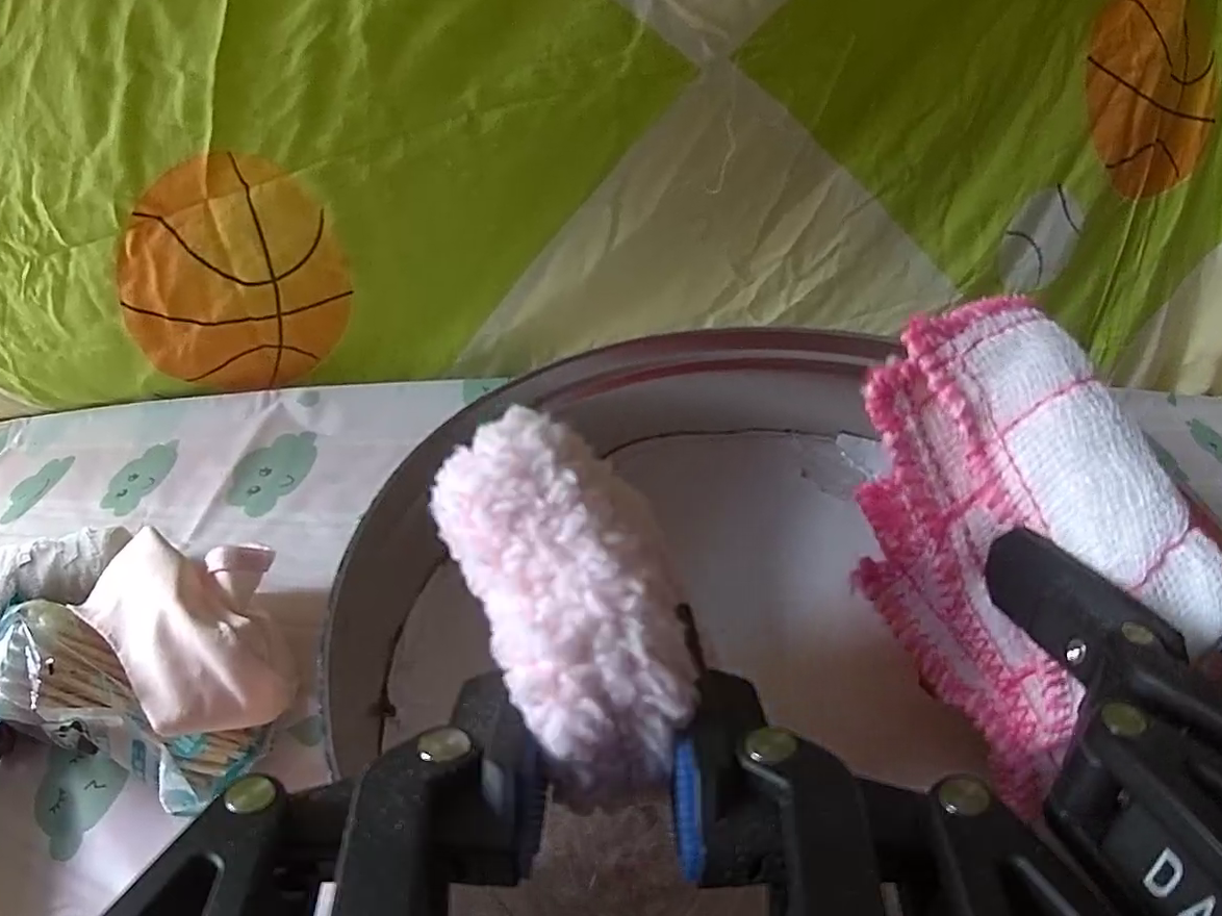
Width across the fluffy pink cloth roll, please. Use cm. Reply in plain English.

Approximately 2.9cm.

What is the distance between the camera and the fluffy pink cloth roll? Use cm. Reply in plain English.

It's 8.7cm away.

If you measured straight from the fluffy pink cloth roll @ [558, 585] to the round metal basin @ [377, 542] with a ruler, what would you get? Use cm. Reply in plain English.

Around 8.4cm, point to point.

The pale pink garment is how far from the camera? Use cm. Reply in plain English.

About 14.3cm from the camera.

